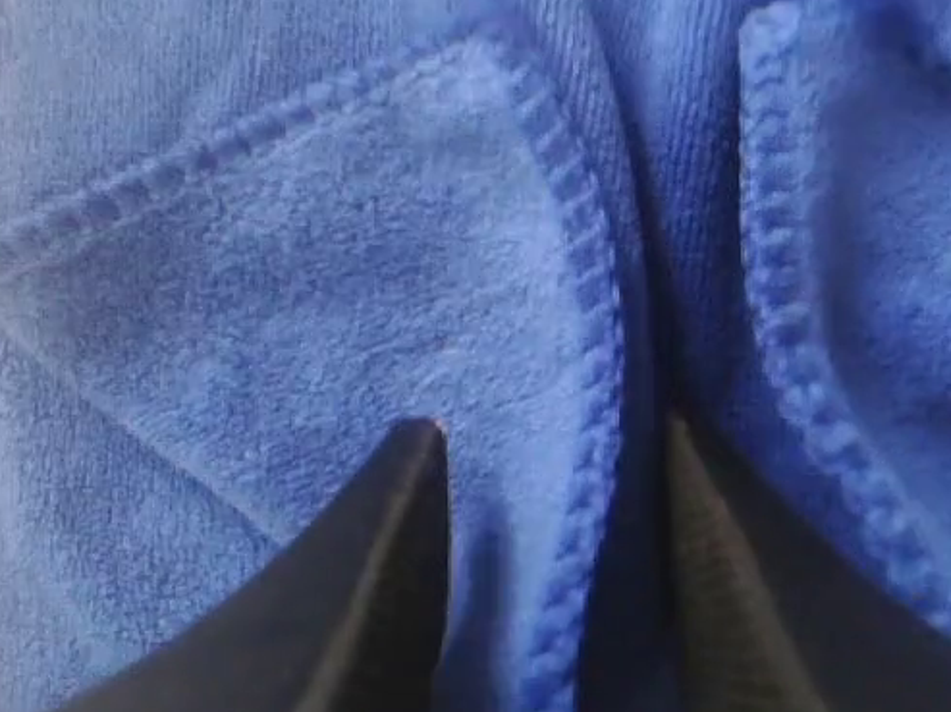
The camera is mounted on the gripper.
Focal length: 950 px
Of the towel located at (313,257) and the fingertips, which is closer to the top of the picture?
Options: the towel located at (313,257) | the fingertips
the towel located at (313,257)
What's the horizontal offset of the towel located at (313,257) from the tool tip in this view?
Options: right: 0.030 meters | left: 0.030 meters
left: 0.030 meters
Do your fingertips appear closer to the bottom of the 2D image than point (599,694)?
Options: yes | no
no
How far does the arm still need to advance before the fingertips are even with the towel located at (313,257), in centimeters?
1.0 centimeters
